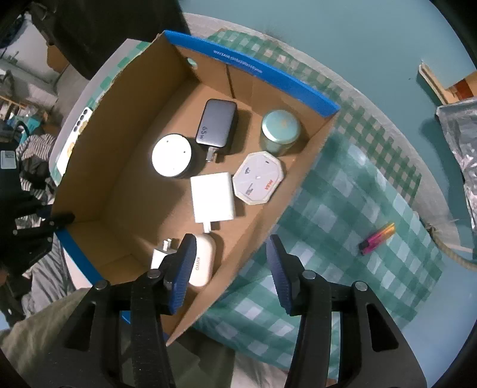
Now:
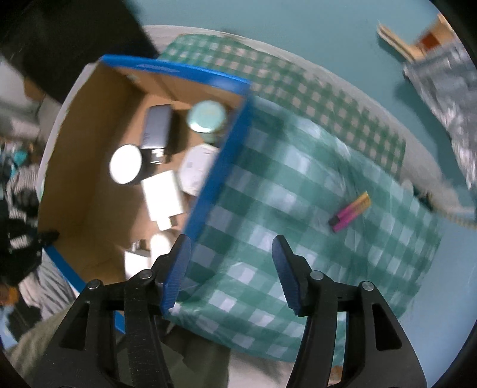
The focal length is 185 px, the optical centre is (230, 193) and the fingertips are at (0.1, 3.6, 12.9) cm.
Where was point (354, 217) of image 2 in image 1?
[379, 244]
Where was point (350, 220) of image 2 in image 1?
[376, 245]
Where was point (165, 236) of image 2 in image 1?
[205, 240]
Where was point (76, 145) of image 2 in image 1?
[114, 123]
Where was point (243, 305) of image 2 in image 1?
[268, 314]
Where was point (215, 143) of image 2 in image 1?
[276, 153]
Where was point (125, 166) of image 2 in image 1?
[172, 158]
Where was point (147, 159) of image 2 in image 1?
[197, 154]
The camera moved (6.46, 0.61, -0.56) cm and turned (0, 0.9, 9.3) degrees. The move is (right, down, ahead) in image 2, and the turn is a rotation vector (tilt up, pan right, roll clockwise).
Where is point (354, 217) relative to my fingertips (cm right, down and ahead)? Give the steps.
In image 1: (379, 244)
Lens distortion: too large to triangulate
Estimated depth ≈ 22.2 cm
Right of the camera ≈ 17.9 cm
Down from the camera ≈ 3.5 cm
From the fingertips = (right, down, depth) - fingertips = (17.9, 3.5, 22.2) - (0.1, 3.6, 12.9) = (17.8, -0.1, 9.3) cm
Between the fingers? no
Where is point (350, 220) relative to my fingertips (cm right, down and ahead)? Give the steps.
In image 1: (376, 245)
Lens distortion: too large to triangulate
Estimated depth ≈ 22.2 cm
Right of the camera ≈ 17.1 cm
Down from the camera ≈ 3.8 cm
From the fingertips = (right, down, depth) - fingertips = (17.1, 3.8, 22.2) - (0.1, 3.6, 12.9) = (17.0, 0.2, 9.3) cm
Between the fingers? no
